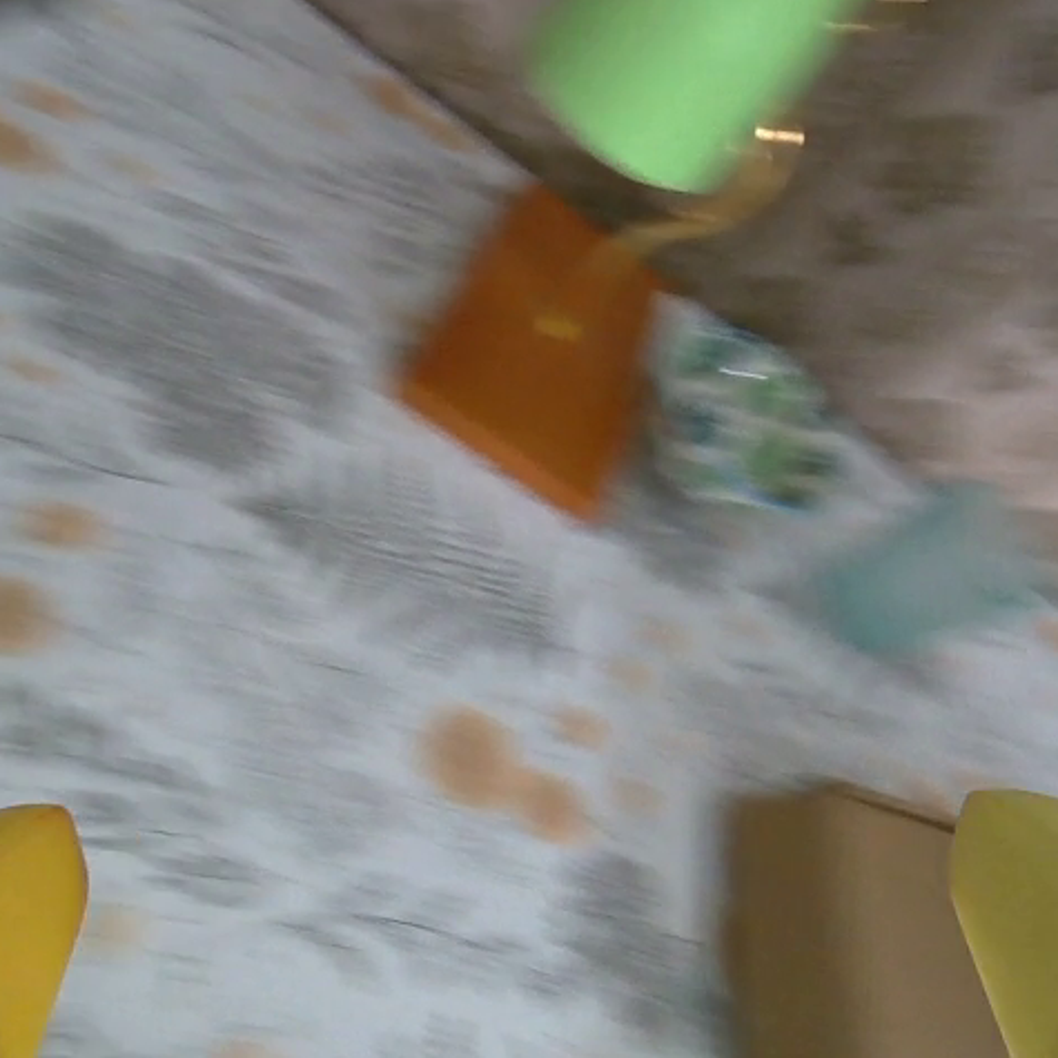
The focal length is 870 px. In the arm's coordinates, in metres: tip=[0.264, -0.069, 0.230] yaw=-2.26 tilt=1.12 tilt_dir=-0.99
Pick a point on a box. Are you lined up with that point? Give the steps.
Box: at (845, 958)
Spot straight below the gripper: (128, 1005)
Offset right in the picture ≈ 0.241 m
Offset up in the picture ≈ 0.019 m
Picture right, in the arm's axes = (cos(yaw), sin(yaw)) = (cos(-2.26), sin(-2.26)) = (-0.636, -0.772)
Picture up, in the arm's axes = (-sin(yaw), cos(yaw)) = (0.772, -0.636)
Move = offset right · picture right + offset up · picture up = 0.241 · (-0.636, -0.772) + 0.019 · (0.772, -0.636) = (-0.139, -0.198) m
Target = tip + move = (0.264, -0.069) + (-0.139, -0.198) = (0.125, -0.267) m
Distance to move = √((-0.139)² + (-0.198)²) = 0.242 m
Lined up (within 0.02 m)? 0.242 ≥ 0.02, so no
